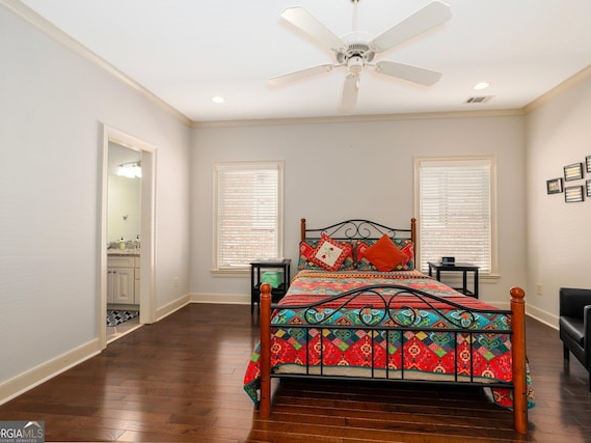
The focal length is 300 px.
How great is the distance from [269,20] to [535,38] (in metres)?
2.32

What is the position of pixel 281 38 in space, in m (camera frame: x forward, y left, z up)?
(2.65, 0.11, 1.61)

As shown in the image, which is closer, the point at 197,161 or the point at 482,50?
the point at 482,50

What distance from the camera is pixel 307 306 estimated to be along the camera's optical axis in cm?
205

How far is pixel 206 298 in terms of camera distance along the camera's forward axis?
16.0 ft

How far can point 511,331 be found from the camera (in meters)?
1.80

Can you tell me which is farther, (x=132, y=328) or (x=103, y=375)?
(x=132, y=328)

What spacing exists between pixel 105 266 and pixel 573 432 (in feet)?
13.1

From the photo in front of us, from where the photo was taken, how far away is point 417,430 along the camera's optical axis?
1801mm

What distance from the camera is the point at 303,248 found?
169 inches

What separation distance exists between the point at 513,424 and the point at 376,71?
2579mm

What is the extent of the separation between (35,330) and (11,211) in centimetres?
96

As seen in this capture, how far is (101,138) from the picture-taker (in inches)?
123

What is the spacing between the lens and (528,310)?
4.05 metres

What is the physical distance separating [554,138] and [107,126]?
202 inches

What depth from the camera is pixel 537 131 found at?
3865 mm

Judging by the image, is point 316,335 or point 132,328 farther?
point 132,328

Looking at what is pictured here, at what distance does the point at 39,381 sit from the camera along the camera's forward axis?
248 centimetres

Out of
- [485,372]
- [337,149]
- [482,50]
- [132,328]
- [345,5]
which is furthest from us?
[337,149]

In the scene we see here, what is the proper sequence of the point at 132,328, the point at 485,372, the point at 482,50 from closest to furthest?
the point at 485,372
the point at 482,50
the point at 132,328

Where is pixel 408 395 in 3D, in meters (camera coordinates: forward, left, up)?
(2.17, -0.84, -1.29)

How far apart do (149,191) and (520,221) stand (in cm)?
516

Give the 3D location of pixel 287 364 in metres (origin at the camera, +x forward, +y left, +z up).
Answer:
(2.12, 0.05, -1.01)
